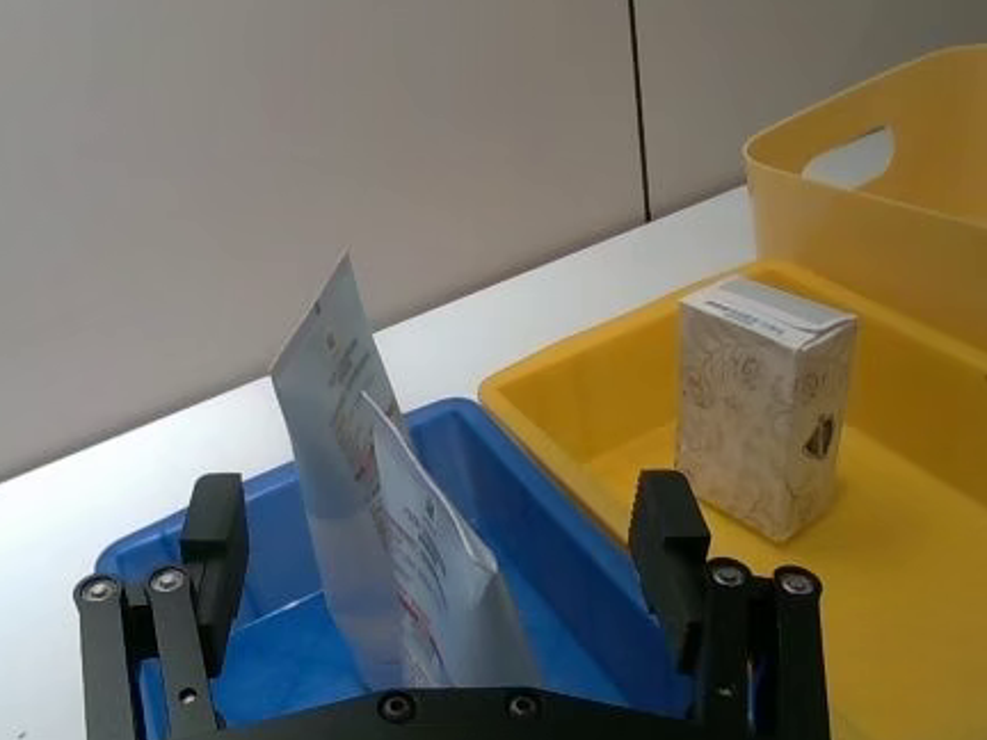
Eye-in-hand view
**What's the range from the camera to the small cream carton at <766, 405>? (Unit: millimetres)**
Roughly 355 mm.

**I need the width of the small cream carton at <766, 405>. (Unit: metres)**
Roughly 0.068 m.

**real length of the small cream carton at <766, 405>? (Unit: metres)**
Roughly 0.103 m.

